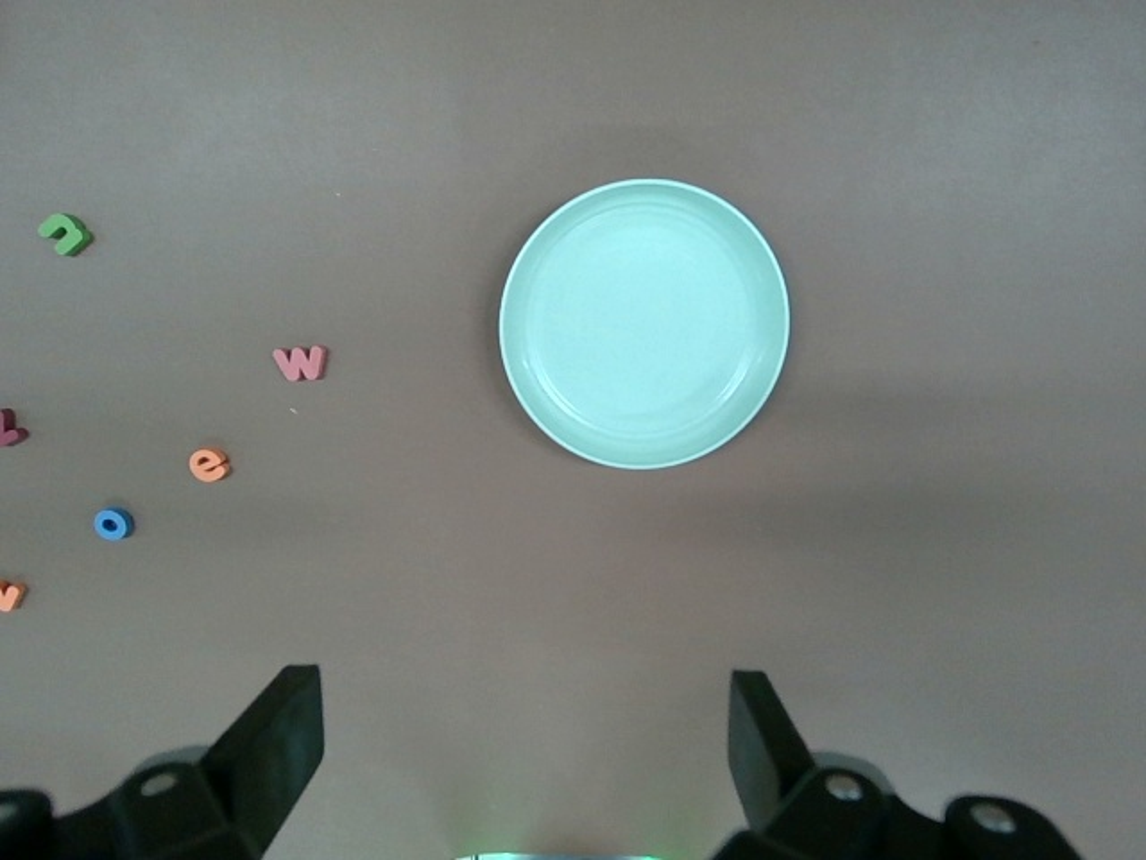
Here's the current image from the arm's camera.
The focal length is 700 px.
### Where in the image can you see a green plate? Answer in JSON.
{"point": [643, 323]}

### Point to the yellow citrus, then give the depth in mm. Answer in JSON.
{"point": null, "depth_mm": null}

